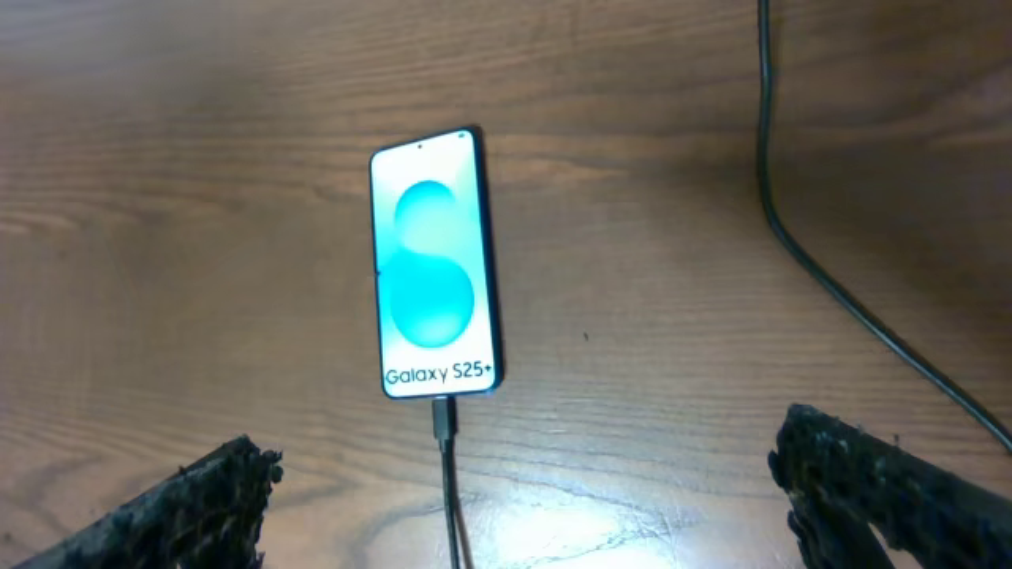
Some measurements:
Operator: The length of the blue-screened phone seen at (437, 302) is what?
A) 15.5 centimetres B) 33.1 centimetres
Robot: A
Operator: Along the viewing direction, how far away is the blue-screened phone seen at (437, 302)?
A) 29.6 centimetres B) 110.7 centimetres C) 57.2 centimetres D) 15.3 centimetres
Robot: A
